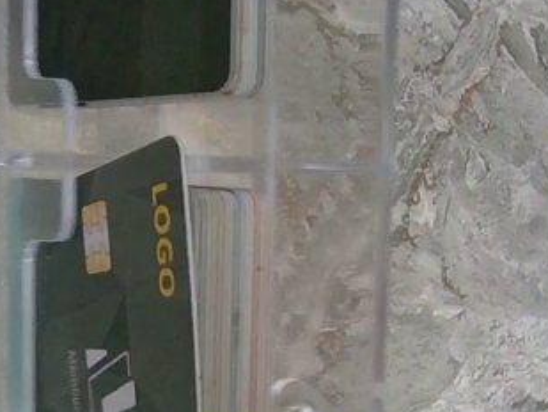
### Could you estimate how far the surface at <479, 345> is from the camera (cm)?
27.7 centimetres.

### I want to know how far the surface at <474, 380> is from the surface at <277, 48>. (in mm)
149 millimetres.

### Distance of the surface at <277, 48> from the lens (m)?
0.218 metres.

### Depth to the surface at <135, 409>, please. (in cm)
10.1 centimetres.

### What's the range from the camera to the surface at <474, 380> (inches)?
10.9 inches.

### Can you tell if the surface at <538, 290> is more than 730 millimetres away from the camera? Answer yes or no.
No.

